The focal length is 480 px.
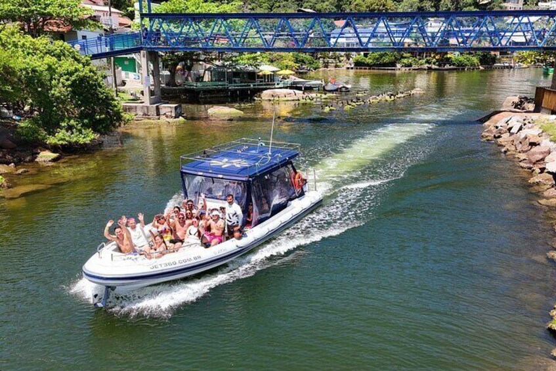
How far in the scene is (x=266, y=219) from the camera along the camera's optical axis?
18844mm

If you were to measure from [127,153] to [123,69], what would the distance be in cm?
3101

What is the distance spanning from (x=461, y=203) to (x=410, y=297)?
9360mm

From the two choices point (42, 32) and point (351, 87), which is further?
point (351, 87)

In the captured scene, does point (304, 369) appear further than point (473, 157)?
No

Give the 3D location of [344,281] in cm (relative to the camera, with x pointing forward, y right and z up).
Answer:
(1603, 224, -320)

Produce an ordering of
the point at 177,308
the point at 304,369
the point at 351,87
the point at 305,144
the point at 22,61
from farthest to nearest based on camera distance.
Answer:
1. the point at 351,87
2. the point at 305,144
3. the point at 22,61
4. the point at 177,308
5. the point at 304,369

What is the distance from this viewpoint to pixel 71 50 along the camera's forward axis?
3260cm

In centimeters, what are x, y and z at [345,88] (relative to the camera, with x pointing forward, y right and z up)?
(6531, 920, 1322)

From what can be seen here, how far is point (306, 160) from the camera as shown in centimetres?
3005

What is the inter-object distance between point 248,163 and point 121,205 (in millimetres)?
7374

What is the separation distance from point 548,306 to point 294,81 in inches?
2178

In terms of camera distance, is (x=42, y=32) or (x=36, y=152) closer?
(x=36, y=152)

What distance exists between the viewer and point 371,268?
16.8 m

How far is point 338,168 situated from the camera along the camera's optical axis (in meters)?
28.4

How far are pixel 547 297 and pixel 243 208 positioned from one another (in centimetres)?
1045

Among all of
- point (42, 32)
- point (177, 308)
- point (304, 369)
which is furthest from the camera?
point (42, 32)

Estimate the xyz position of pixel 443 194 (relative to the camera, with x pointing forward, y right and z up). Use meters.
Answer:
(24.04, 8.28, -0.46)

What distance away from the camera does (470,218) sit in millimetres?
21119

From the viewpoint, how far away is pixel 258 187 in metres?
18.3

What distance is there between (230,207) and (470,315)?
8.56 metres

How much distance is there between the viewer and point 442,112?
1909 inches

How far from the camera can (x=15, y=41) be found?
3010cm
